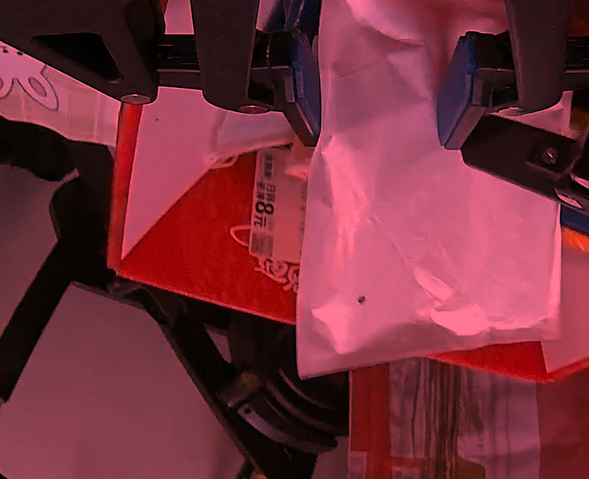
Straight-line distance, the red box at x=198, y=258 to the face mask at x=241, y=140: 0.069 meters.
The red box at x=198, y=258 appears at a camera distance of 0.296 meters.
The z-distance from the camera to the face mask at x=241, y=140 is 0.276 meters.
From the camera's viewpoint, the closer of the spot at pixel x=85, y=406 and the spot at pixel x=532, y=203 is the spot at pixel x=532, y=203.
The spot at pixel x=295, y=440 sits 0.997 meters from the camera.
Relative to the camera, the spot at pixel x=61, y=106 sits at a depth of 0.367 meters.
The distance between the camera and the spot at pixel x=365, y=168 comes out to 0.147 meters.
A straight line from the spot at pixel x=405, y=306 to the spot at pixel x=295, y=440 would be 0.912 meters long.
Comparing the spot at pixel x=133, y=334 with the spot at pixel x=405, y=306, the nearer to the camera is the spot at pixel x=405, y=306.
